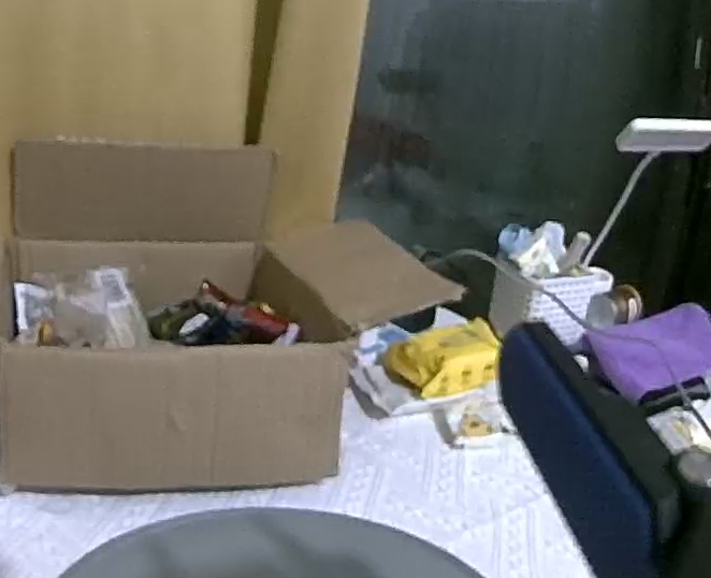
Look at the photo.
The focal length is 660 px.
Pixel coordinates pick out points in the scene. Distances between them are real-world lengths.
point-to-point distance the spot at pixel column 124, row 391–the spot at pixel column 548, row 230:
53.9 cm
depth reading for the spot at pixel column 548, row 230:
77.7 cm
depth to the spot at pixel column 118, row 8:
52.3 cm
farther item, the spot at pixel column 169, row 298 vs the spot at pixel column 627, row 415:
the spot at pixel column 169, row 298
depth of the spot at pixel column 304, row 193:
68.7 cm
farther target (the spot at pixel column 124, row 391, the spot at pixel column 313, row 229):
the spot at pixel column 313, row 229
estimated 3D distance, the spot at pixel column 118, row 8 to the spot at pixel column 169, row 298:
30.8 cm
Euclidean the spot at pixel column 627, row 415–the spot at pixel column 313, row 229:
63.1 cm
